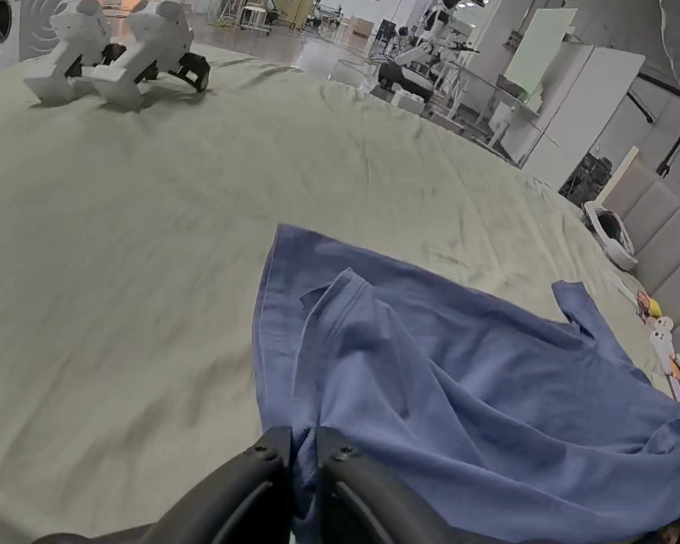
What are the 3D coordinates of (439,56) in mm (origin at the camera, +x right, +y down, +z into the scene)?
(1300, -2691, 3507)

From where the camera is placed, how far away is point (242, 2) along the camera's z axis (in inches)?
168.17

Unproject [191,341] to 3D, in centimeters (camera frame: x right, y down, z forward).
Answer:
(-9.9, 4.6, 20.3)

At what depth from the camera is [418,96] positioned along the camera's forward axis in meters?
3.27

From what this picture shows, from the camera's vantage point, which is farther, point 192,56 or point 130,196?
point 192,56

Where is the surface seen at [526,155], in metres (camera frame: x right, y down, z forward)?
(2.131, -1.331, 3.272)

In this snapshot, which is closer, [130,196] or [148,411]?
[148,411]

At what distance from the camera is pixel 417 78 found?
138.99 inches

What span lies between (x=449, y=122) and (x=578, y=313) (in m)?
3.80

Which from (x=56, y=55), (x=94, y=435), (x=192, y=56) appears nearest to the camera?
(x=94, y=435)

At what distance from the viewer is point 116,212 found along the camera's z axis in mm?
254

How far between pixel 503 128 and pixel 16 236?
16.089 ft

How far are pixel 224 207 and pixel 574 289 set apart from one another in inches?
22.18

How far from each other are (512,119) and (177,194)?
4.75 meters

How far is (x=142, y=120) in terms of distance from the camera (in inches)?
15.17

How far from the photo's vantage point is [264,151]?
42.2 centimetres

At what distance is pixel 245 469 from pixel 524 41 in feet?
16.99

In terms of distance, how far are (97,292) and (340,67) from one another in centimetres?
482.1

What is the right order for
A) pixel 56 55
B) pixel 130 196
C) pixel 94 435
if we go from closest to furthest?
pixel 94 435
pixel 130 196
pixel 56 55

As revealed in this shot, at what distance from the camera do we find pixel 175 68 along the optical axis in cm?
46.9

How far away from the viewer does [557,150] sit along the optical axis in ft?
8.80

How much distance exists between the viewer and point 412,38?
3.53 metres

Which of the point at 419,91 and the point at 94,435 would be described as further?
the point at 419,91
